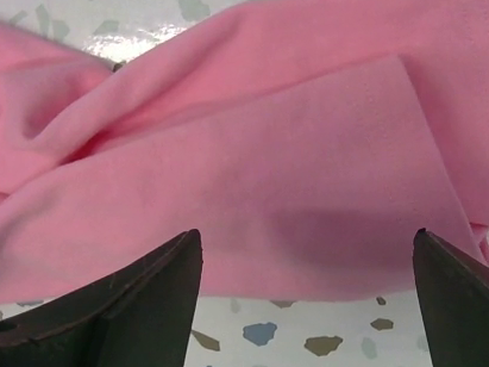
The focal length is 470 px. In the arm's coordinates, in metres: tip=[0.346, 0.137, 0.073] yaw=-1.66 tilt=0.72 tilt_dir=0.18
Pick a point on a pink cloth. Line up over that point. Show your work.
Pink cloth: pixel (309, 126)
Where the gripper would land: (327, 217)
Error right in the picture ≈ -0.007 m
Error up in the picture ≈ 0.036 m
Picture right, in the arm's axes = (cos(yaw), sin(yaw)) = (cos(-1.66), sin(-1.66)) = (-0.089, -0.996)
Picture up, in the arm's axes = (-sin(yaw), cos(yaw)) = (0.996, -0.089)
Move = error right * picture right + error up * picture up = -0.007 * (-0.089, -0.996) + 0.036 * (0.996, -0.089) = (0.036, 0.004) m
Goal = tip + move = (0.346, 0.137) + (0.036, 0.004) = (0.382, 0.141) m
Length of the move = sqrt(0.036^2 + 0.004^2) = 0.036 m
Already lined up (within 0.02 m)? 0.036 >= 0.02, so no
